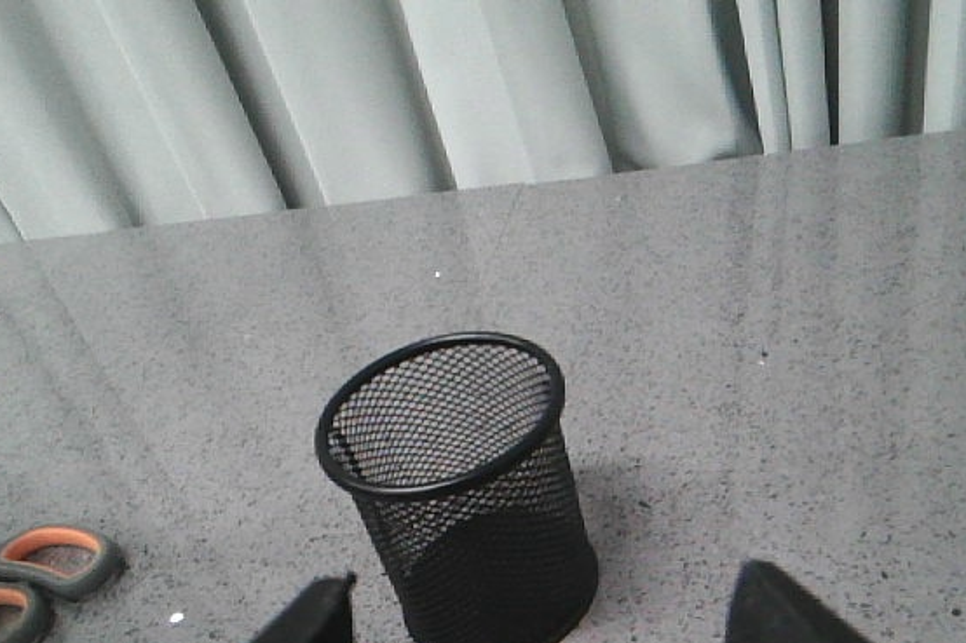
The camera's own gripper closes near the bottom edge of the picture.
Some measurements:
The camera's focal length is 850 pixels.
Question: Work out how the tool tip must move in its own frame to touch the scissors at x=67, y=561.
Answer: 224 millimeters left / 145 millimeters down / 262 millimeters forward

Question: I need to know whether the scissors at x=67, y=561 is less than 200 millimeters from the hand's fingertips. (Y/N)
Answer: N

